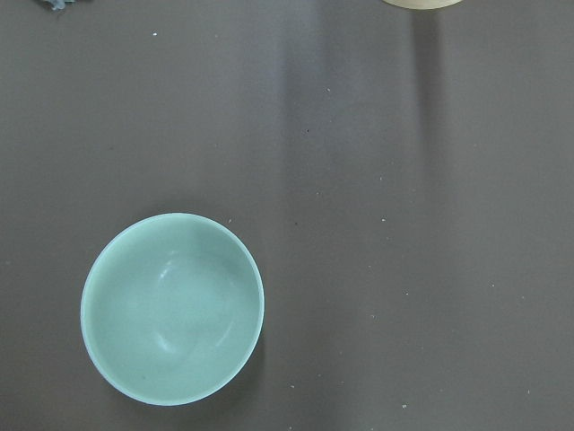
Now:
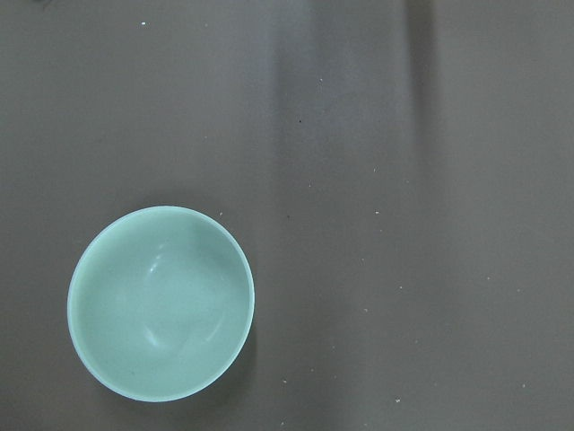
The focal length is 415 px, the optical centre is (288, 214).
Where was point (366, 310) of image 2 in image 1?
[373, 316]
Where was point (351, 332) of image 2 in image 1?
[357, 338]
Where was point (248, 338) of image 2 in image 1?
[258, 343]
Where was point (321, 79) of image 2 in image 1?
[328, 89]
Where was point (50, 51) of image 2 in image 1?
[64, 61]
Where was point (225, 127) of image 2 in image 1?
[234, 136]
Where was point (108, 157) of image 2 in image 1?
[119, 165]
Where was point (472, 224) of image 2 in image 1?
[477, 231]
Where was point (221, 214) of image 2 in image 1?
[230, 221]
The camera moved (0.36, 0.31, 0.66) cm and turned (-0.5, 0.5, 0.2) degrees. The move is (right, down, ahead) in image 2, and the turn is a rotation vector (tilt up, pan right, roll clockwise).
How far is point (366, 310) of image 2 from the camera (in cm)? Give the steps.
In image 1: (373, 316)
Lens distortion: small
Corrected for the turn = (373, 316) rotated by (0.5, -0.5, -0.2) degrees = (369, 312)
Disparity in x = 369 - 366 = 3 px, too small to triangulate
Estimated depth ≈ 33.7 cm
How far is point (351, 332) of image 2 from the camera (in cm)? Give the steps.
In image 1: (357, 338)
Lens distortion: small
Corrected for the turn = (357, 338) rotated by (0.5, -0.5, -0.2) degrees = (354, 334)
Disparity in x = 354 - 351 = 3 px, too small to triangulate
Estimated depth ≈ 33.4 cm
